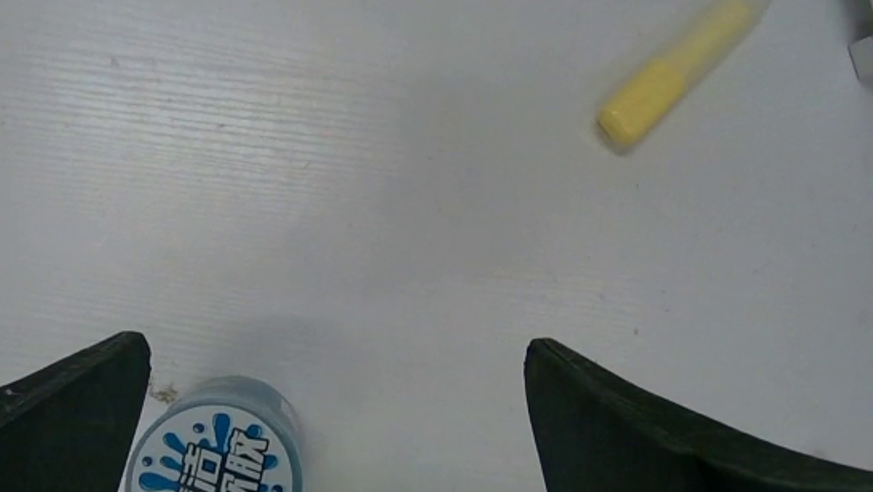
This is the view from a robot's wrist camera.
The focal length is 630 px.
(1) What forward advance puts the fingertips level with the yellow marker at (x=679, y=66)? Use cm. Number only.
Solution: 19.6
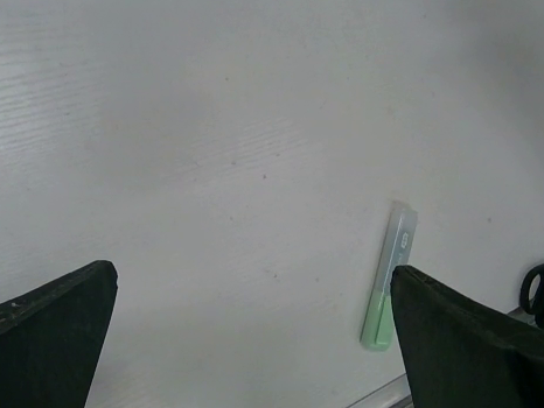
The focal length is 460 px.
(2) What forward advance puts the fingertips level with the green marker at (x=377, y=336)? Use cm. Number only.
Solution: 7.8
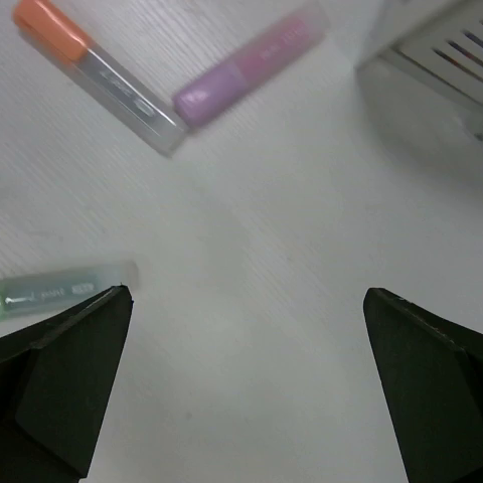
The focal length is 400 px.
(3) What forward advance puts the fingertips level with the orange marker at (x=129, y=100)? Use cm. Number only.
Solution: 15.2
